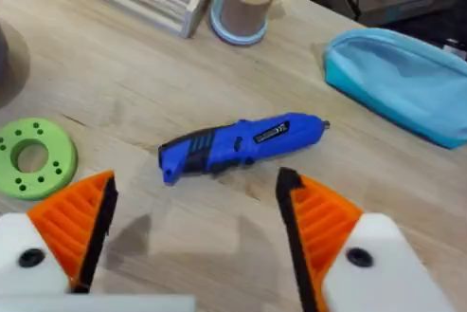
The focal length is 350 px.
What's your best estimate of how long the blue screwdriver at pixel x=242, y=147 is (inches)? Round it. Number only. 8
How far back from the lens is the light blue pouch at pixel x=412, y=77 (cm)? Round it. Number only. 42
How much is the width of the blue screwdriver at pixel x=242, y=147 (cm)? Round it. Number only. 5
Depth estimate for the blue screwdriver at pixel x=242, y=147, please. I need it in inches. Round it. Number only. 15
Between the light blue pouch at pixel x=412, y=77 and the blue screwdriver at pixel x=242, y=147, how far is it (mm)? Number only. 237
